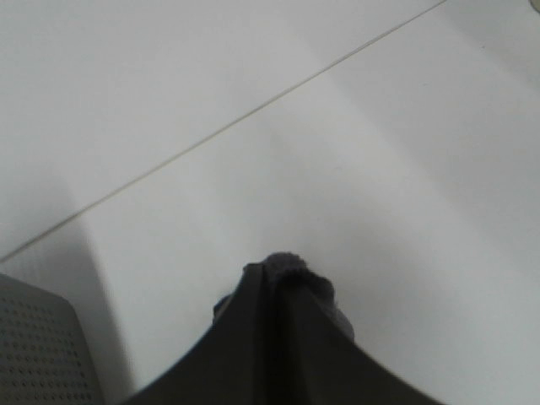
Answer this for the image: point (x=164, y=174) closer to the camera than point (x=267, y=292)?
Options: No | Yes
No
How much is the distance from point (x=464, y=315) to point (x=267, y=292)?
Options: 243 millimetres | 345 millimetres
345 millimetres
Depth of point (x=113, y=212) from the viewer?
Options: 270 millimetres | 144 millimetres | 505 millimetres | 946 millimetres
505 millimetres
